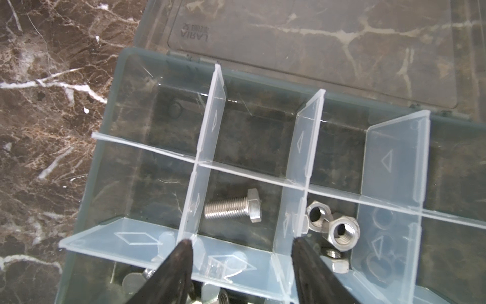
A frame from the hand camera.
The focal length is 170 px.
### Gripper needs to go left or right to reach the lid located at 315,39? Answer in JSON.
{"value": "right"}

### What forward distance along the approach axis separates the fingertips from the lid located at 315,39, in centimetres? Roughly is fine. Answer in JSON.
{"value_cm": 15}

